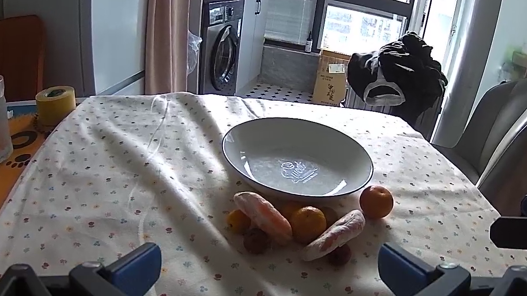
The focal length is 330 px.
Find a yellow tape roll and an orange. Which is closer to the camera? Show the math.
Yellow tape roll: pixel (56, 104), depth ≈ 48.9 cm
Orange: pixel (308, 224), depth ≈ 33.6 cm
Compare the depths: 33.6 < 48.9
Closer: orange
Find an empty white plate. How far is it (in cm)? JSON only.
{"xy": [297, 155], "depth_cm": 49.3}
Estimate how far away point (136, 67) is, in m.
1.210
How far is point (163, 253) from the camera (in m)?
0.309
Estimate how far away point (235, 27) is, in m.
2.081
